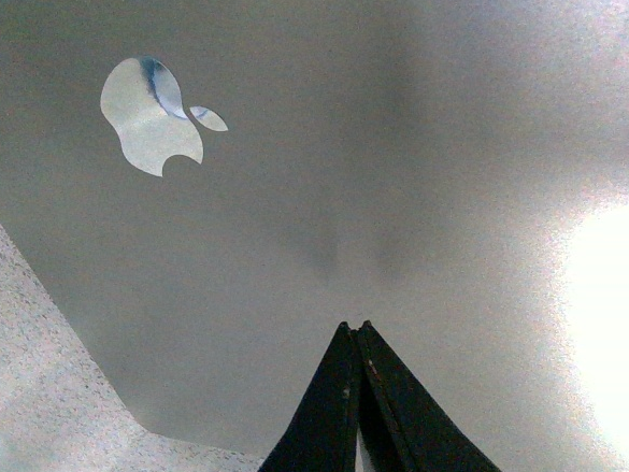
* **the spot at x=40, y=191 range from camera:** 15 cm
* **true distance the spot at x=491, y=306 to the spot at x=311, y=76:** 7 cm
* **viewer distance to the spot at x=485, y=177:** 9 cm
* **the spot at x=184, y=33 depth estimate:** 10 cm
